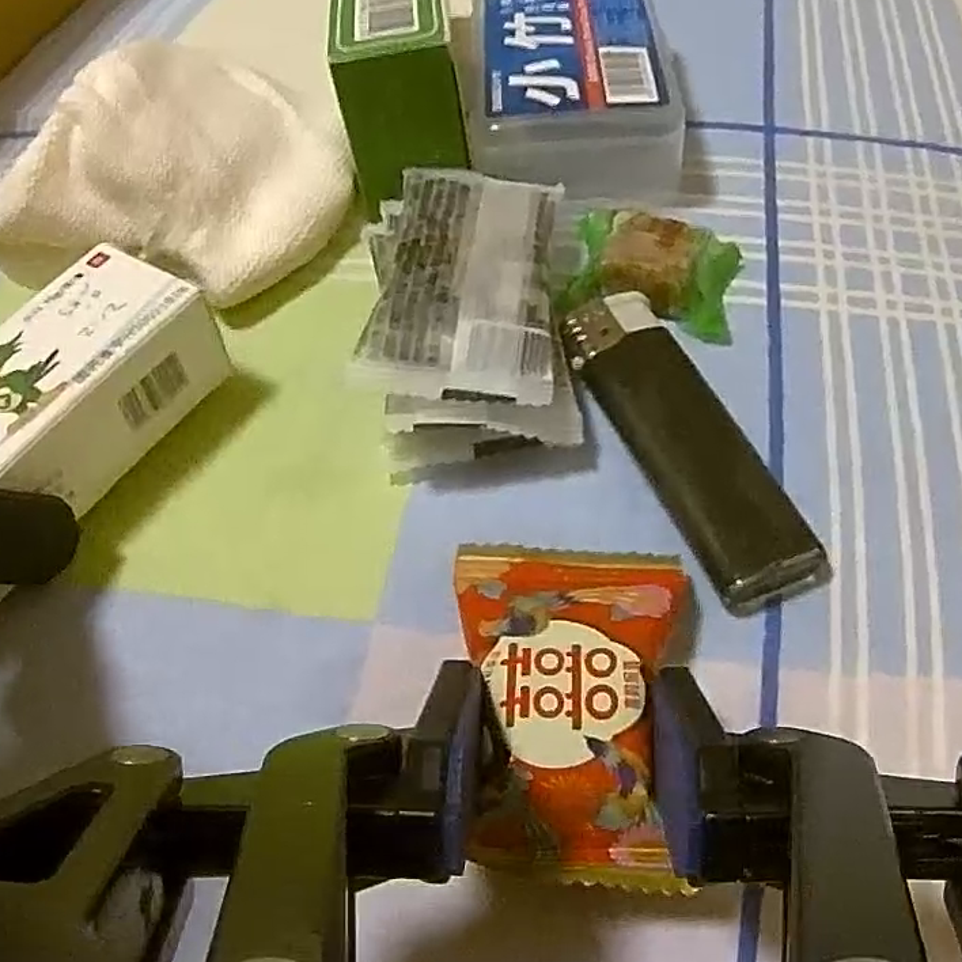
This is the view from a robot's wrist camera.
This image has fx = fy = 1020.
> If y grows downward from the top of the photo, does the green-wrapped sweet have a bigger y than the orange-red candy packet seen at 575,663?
no
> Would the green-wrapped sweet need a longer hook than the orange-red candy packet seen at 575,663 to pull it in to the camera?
yes
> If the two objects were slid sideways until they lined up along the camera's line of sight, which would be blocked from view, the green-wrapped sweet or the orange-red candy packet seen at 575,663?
the green-wrapped sweet
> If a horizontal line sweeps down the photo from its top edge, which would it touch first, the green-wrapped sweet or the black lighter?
the green-wrapped sweet
